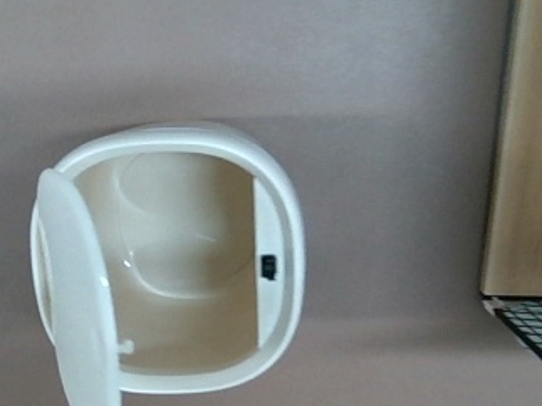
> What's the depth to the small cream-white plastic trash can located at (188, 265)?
Measured from the camera, the small cream-white plastic trash can located at (188, 265) is 441mm away.
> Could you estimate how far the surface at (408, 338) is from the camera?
The distance between the lens and the surface at (408, 338) is 461mm.
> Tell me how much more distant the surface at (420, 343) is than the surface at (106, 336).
Compared with the surface at (106, 336), the surface at (420, 343) is farther from the lens by 235mm.
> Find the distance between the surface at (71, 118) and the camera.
The surface at (71, 118) is at a depth of 424mm.
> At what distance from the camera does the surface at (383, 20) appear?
The camera is separated from the surface at (383, 20) by 419mm.
